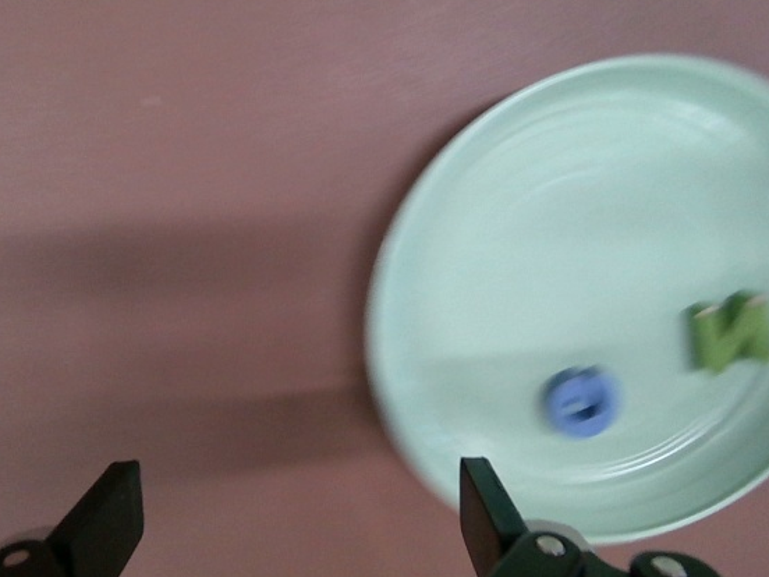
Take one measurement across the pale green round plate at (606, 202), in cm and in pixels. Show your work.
Physical size ≈ 19.0 cm
Opposite edges: (573, 70), (573, 524)
Apparent size = 524 - 70 = 454 px
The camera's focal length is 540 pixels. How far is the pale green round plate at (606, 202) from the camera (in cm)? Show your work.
Depth = focal length * physical size / apparent size = 540 * 19.0 / 454 = 22.6 cm
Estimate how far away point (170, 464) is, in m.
0.240
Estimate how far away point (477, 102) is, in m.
0.215
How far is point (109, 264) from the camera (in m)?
0.221
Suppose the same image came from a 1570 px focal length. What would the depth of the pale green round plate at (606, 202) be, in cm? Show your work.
Depth = focal length * physical size / apparent size = 1570 * 19.0 / 454 = 65.7 cm
